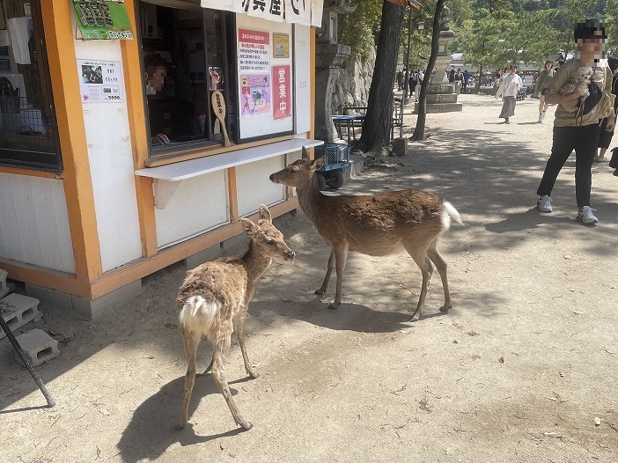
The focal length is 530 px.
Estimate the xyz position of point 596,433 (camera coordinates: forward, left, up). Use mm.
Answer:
(3112, -1675, -1178)

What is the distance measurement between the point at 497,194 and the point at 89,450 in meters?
7.36

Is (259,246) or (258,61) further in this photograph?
(258,61)

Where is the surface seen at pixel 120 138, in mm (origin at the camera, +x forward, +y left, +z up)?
(4286, 1537, 756)

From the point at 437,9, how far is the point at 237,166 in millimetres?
10296

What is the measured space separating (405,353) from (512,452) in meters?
1.18

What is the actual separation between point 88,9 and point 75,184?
127 centimetres

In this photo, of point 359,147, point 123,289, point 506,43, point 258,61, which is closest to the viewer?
point 123,289

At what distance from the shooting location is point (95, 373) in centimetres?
372

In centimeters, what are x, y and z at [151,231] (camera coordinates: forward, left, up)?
(470, 140, 0)

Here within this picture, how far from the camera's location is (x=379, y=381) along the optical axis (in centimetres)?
366

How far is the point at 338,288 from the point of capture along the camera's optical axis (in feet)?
15.8

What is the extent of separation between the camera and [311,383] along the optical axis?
365cm

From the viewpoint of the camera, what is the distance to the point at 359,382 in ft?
12.0

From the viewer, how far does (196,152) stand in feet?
16.9

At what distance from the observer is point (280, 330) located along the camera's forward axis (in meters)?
4.42

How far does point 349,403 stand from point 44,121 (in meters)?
3.11

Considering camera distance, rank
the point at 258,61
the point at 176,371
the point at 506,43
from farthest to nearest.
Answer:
the point at 506,43, the point at 258,61, the point at 176,371

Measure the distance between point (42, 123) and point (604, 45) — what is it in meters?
6.34

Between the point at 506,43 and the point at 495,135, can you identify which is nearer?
the point at 495,135

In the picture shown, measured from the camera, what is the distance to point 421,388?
11.7 feet

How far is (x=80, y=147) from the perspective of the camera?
3.94 m

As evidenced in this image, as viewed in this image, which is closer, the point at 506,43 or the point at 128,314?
the point at 128,314
